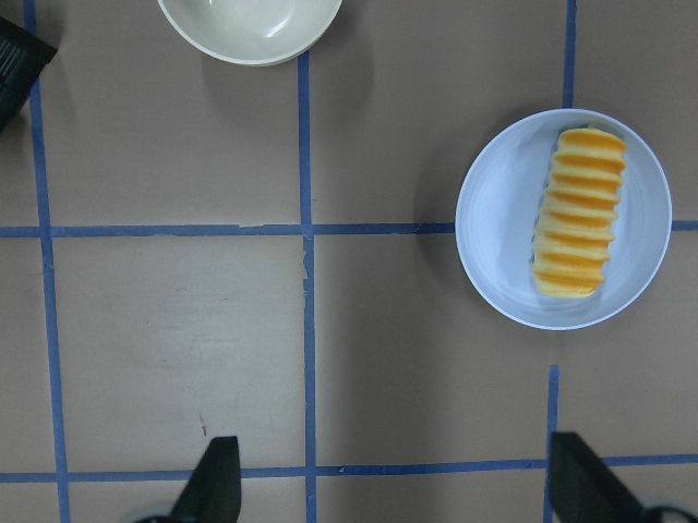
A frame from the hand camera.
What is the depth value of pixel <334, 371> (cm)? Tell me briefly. Estimated at 49.0 centimeters.
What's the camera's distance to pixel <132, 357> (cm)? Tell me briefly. I'd estimate 48.1 centimeters.
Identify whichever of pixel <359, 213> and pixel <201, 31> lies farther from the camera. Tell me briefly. Pixel <359, 213> is the farther one.
